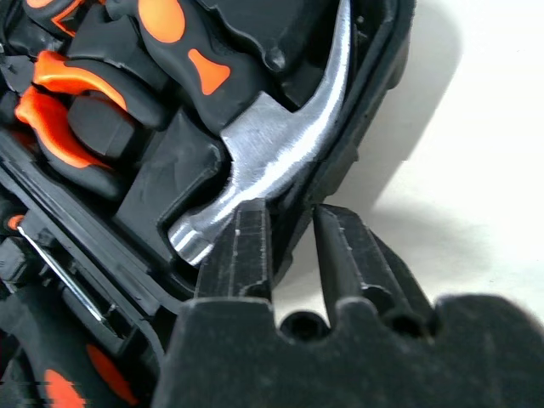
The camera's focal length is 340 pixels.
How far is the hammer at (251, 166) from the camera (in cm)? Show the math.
Physical size ≈ 9.0 cm
Opposite edges: (175, 250), (348, 61)
Size in the image = √((348 - 175)² + (250 - 61)²) = 256 px
Depth = focal length × physical size / size in the image = 340 × 9.0 / 256 = 12.0 cm
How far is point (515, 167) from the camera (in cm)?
10.5
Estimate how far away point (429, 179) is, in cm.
11.3
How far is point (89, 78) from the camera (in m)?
0.151
